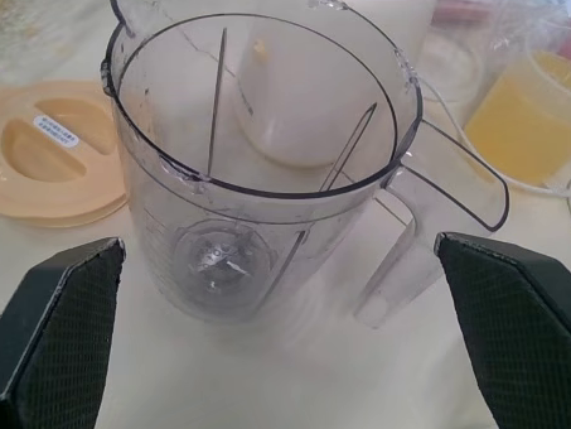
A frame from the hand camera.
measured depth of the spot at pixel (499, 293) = 8.1 centimetres
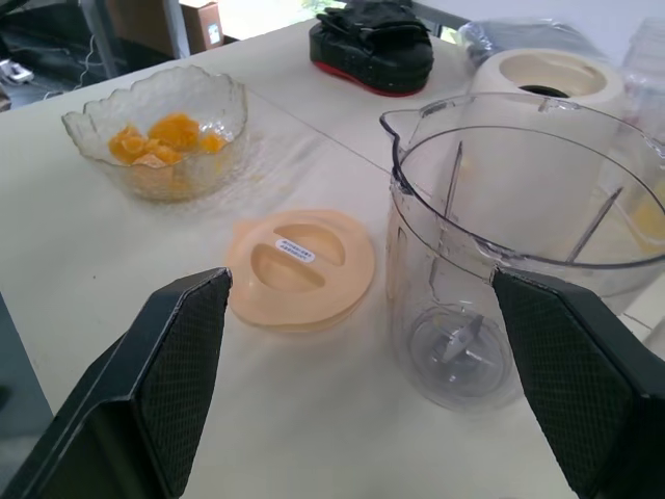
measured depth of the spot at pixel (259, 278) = 32.9 centimetres
